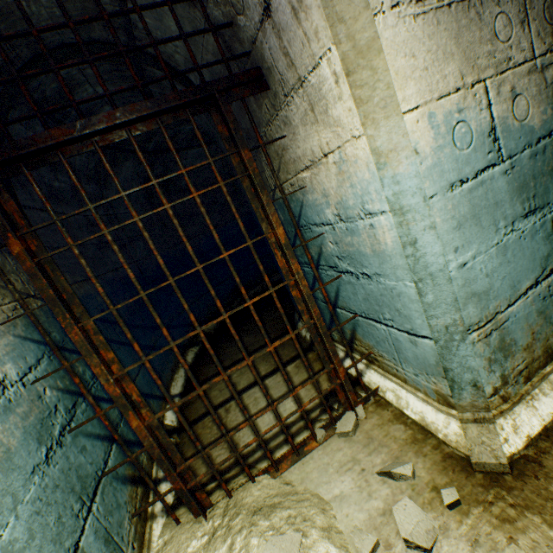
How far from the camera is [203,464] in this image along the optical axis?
81.2 inches

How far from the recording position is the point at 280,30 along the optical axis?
1.21m

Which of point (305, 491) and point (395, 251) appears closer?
point (395, 251)

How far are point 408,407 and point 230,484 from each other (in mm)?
1212

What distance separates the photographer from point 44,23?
1.72 meters

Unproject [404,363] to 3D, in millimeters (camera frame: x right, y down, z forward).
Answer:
(753, 509, 1622)

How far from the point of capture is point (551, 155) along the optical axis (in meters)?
1.31

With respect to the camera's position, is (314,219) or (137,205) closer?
(314,219)

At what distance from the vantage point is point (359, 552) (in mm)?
1208

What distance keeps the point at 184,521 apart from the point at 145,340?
1.95m

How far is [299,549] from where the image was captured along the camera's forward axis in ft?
3.89

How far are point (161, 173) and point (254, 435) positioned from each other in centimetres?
417

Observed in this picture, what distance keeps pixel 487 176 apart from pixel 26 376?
2.26 meters

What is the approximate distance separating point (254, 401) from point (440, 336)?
177 cm

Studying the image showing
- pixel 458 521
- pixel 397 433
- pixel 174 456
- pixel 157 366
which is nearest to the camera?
pixel 458 521

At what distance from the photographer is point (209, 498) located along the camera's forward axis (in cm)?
162

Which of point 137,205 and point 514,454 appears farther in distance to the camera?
point 137,205

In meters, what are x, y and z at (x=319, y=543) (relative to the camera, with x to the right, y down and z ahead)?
(0.19, 1.19, 1.24)

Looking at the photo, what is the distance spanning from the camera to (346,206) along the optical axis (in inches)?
55.1

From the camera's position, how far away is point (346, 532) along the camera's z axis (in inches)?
51.0

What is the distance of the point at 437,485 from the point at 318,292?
4.50 feet

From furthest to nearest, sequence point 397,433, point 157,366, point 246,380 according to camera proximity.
1. point 157,366
2. point 246,380
3. point 397,433

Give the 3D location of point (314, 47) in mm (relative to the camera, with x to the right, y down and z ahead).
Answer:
(149, -909, 1100)
